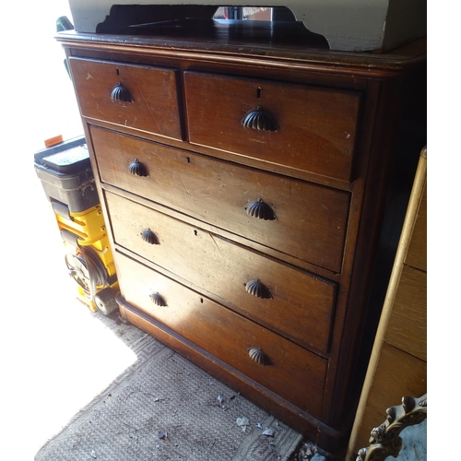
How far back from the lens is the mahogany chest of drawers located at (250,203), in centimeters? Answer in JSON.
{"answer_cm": 169.1}
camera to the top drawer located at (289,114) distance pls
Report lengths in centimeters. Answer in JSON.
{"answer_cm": 149.8}
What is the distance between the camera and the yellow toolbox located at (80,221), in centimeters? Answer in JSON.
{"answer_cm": 232.5}
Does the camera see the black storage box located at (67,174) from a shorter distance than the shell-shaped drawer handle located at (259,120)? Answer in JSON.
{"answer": false}
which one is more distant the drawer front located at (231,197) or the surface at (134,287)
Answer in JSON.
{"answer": "surface at (134,287)"}
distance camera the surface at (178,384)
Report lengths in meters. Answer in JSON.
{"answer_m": 2.247}
